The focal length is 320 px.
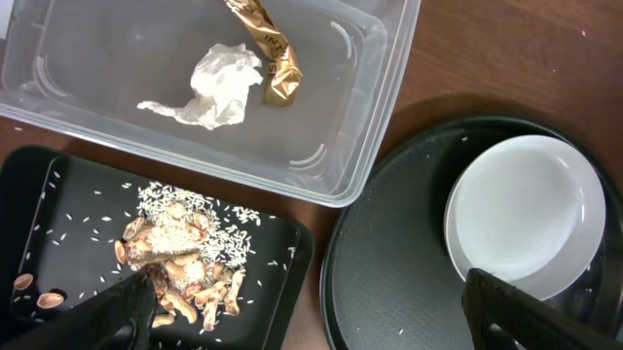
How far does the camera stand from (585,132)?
0.368 metres

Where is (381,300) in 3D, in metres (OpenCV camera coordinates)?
(0.077, 0.140, 0.352)

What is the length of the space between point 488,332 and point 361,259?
26.5 centimetres

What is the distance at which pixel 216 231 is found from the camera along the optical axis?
0.321 m

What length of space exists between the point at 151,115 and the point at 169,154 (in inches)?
3.53

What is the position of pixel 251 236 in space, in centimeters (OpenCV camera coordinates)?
(-6.3, 6.3, 32.8)

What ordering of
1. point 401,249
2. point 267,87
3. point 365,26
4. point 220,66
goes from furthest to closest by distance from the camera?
1. point 401,249
2. point 365,26
3. point 267,87
4. point 220,66

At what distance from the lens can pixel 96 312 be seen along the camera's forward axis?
0.070m

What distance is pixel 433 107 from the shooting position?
0.343 meters

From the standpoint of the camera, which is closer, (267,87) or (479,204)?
(267,87)

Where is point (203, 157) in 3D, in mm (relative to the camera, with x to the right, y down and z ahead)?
(-106, -18, 308)

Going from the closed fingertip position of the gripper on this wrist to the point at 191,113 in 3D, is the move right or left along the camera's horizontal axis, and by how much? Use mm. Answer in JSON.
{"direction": "left", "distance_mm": 104}

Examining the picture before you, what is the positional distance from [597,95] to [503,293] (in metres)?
0.425

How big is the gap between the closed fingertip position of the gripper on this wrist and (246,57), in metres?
0.226

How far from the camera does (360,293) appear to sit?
34.8 centimetres

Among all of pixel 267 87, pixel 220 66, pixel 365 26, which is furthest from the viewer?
pixel 365 26

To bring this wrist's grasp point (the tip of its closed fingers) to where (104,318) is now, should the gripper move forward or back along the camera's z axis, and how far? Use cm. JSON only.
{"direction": "back", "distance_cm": 2.3}

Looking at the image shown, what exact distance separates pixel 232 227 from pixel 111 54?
202 mm

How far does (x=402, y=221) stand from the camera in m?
0.346

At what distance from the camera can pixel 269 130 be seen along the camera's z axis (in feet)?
1.053

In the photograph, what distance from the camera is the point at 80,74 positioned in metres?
0.296

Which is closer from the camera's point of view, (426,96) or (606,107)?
(426,96)

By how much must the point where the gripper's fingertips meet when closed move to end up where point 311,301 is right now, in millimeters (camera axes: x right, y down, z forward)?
(1, 104, 249)

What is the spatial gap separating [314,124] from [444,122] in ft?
0.448

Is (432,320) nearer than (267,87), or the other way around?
(267,87)

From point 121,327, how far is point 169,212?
0.829 feet

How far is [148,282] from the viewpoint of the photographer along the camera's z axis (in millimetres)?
93
